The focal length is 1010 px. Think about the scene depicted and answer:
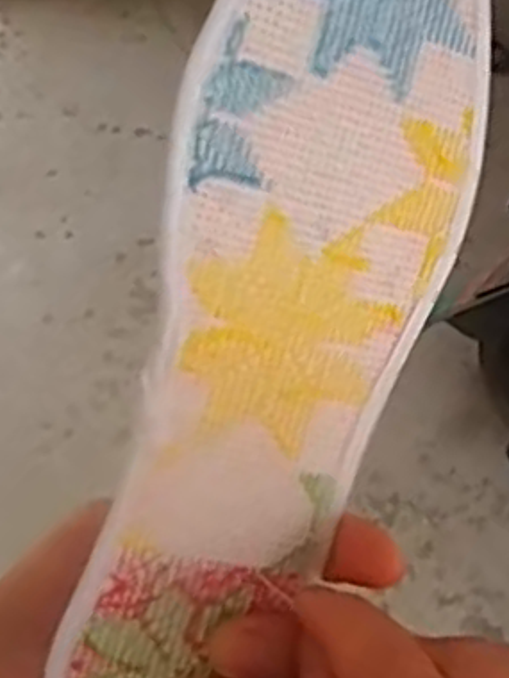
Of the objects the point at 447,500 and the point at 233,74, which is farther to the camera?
the point at 447,500

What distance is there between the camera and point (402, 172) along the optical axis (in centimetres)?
25.5

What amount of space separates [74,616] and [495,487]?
1.337m

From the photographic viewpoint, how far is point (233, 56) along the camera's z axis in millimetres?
228

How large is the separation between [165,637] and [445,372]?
1.397 metres

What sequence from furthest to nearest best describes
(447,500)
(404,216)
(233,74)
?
(447,500) > (404,216) > (233,74)

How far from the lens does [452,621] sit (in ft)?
4.652

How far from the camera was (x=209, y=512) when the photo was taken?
26.2 cm

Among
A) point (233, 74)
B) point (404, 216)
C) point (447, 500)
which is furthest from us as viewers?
point (447, 500)

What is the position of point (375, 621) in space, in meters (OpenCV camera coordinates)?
(0.027, 0.063, 0.230)

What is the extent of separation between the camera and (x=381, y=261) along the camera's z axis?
0.258 m

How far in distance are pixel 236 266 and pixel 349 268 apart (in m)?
0.031

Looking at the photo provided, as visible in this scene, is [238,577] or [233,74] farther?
[238,577]

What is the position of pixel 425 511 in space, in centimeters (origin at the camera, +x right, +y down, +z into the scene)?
(25.4, 25.4, 150.1)

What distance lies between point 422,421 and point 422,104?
1.352m

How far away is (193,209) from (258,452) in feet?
0.218

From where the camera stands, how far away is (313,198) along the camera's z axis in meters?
0.246

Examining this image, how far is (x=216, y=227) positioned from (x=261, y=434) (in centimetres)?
5.6

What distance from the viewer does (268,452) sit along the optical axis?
0.262 metres

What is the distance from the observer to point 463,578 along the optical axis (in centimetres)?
145.6

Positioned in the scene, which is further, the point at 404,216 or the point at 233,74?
the point at 404,216

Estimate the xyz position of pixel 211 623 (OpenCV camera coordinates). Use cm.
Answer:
(-1.1, 7.4, 27.0)

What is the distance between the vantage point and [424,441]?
61.33 inches
